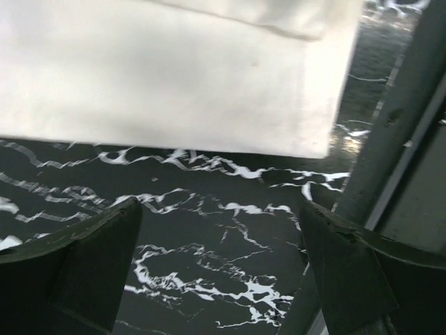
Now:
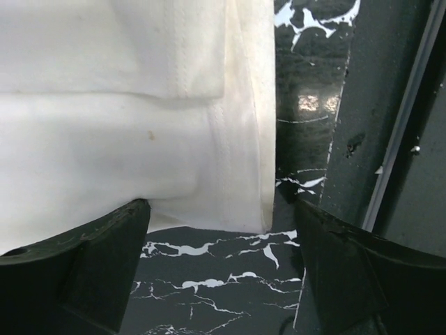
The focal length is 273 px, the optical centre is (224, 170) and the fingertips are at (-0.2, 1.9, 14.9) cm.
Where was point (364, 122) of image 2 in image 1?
[406, 99]
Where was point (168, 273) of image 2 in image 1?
[220, 190]
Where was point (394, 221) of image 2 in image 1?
[410, 191]
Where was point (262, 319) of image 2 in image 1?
[280, 259]
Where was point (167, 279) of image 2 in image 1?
[217, 196]
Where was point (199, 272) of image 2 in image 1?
[245, 196]
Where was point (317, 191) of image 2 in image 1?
[360, 141]
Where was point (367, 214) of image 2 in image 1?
[389, 182]
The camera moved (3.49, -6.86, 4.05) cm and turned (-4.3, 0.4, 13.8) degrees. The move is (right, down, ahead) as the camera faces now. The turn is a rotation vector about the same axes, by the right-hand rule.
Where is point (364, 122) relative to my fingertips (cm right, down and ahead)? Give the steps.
Same point in image 1: (406, 99)
Lens distortion: small
Corrected for the turn = (406, 99) rotated by (4.3, -0.4, -13.8) degrees = (383, 35)
Disparity in y = 35 − 122 = -87 px
Pixels from centre = 35 − 170 = -135 px
Depth = (focal length × move down − pixels from centre × move ahead) / disparity = (273 × (-6.86) − (-135) × 4.05) / (-87) = (-1872.78 − (-546.75)) / (-87) = -1326.03 / (-87) = 15.2 cm
Right of the camera = (x − centre x) × depth / focal length = (364 − 224) × 15.2 / 273 = 7.8 cm
Down from the camera = (y − centre y) × depth / focal length = (122 − 170) × 15.2 / 273 = -2.7 cm
From the fingertips = (right, down, depth) − fingertips = (7.8, -2.7, 15.2) − (-0.2, 1.9, 14.9) = (8.0, -4.6, 0.3) cm
Between the fingers? no
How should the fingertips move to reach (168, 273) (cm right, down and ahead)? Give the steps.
Same point in image 1: (220, 190)
Lens distortion: small
Corrected for the turn = (220, 190) rotated by (4.3, -0.4, -13.8) degrees = (221, 170)
Disparity in y = 170 − 273 = -103 px
Pixels from centre = 170 − 170 = 0 px
Depth = (focal length × move down − pixels from centre × move ahead) / disparity = (273 × (-6.86) − 0 × 4.05) / (-103) = (-1872.78 − 0) / (-103) = -1872.78 / (-103) = 18.2 cm
Right of the camera = (x − centre x) × depth / focal length = (168 − 224) × 18.2 / 273 = -3.7 cm
Down from the camera = (y − centre y) × depth / focal length = (273 − 170) × 18.2 / 273 = 6.9 cm
From the fingertips = (right, down, depth) − fingertips = (-3.7, 6.9, 18.2) − (-0.2, 1.9, 14.9) = (-3.5, 5.0, 3.3) cm
Between the fingers? no
